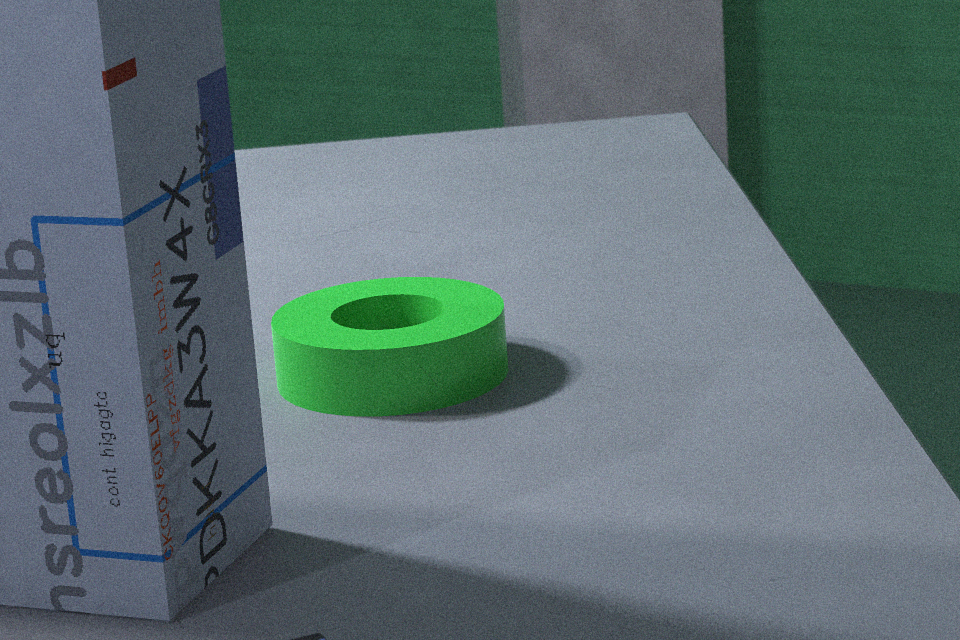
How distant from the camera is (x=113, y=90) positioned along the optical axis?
1.659 ft

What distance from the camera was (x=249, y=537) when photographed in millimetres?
577

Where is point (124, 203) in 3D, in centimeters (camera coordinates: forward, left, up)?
(51.2, 7.4, 2.4)

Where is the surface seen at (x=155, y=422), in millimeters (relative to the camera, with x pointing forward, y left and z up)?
(530, 70, -22)

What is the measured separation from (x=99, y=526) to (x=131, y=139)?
88 millimetres

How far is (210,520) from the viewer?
1.828 feet

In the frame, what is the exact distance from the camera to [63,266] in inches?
20.49

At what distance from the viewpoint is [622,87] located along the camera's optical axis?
3066 millimetres

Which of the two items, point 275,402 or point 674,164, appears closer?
point 275,402

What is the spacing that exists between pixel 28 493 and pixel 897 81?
2.73 meters

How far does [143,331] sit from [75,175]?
3.7 cm

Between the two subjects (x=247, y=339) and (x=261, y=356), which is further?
(x=261, y=356)

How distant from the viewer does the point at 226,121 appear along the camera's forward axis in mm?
556

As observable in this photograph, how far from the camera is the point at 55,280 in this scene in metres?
0.52

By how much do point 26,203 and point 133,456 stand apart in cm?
5.9

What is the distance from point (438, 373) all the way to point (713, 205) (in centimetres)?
20.6

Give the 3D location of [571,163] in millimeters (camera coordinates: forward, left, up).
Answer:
(903, -34, 58)

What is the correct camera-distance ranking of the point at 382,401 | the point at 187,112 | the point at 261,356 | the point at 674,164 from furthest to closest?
the point at 674,164 > the point at 261,356 > the point at 382,401 > the point at 187,112

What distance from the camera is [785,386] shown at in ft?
2.16

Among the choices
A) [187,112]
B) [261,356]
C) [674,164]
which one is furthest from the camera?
[674,164]

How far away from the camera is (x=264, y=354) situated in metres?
0.71

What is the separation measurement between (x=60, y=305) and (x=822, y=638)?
176 mm
